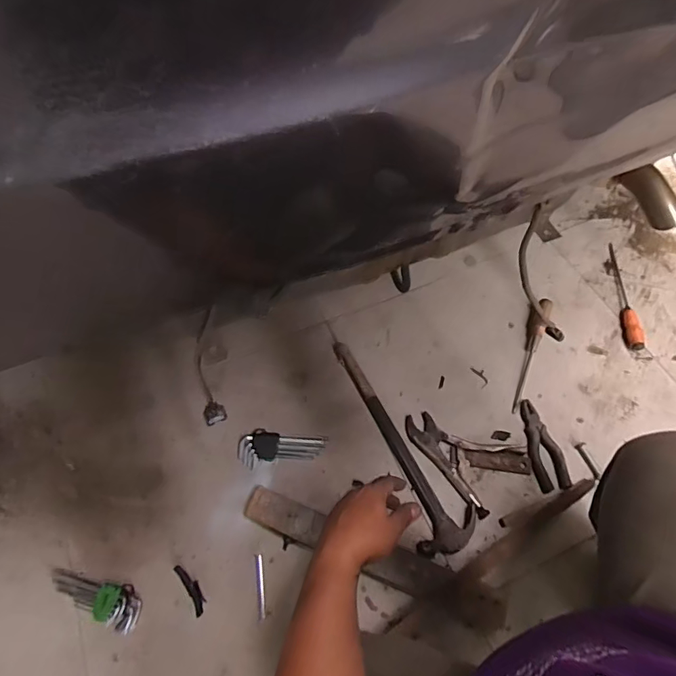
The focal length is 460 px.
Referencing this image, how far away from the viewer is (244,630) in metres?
0.734

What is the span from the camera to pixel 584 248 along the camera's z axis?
109.7cm

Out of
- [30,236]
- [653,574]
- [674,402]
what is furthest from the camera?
[674,402]

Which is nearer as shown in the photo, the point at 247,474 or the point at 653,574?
the point at 653,574

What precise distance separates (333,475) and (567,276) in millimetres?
706

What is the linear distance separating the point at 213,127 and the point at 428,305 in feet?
2.811

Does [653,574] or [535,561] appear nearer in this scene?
[653,574]

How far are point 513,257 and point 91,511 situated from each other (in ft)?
3.357

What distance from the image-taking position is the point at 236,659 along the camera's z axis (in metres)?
0.717

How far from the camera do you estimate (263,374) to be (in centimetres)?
94.3

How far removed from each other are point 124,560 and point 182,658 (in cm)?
18.4

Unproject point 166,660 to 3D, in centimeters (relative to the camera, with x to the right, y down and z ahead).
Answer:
(-26.4, 49.8, 70.8)

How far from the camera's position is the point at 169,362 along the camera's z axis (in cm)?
92.3

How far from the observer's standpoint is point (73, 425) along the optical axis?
2.858 feet

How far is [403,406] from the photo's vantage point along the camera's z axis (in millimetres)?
908

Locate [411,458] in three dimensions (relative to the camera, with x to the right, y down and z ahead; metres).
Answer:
(0.137, 0.225, 0.853)

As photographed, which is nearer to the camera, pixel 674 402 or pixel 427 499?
pixel 427 499

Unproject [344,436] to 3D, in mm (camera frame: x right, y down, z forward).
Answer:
(12, 189, 880)

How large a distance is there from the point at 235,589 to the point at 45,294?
2.017 feet

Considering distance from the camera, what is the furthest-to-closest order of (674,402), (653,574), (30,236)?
(674,402), (30,236), (653,574)

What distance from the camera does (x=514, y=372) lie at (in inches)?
37.02

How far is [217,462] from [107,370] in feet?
0.984

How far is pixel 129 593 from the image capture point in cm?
74.7
